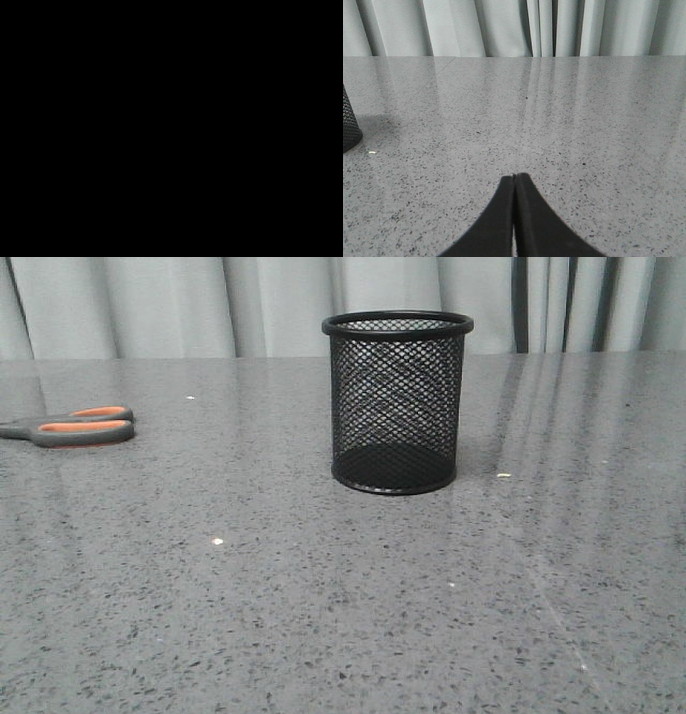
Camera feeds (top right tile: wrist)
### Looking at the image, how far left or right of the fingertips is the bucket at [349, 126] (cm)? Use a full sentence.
Centering the tool tip on the bucket at [349, 126] calls for a sideways translation of 17.5 cm to the left.

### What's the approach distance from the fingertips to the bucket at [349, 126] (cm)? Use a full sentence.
The approach-axis offset between the TCP and the bucket at [349, 126] is 16.5 cm.

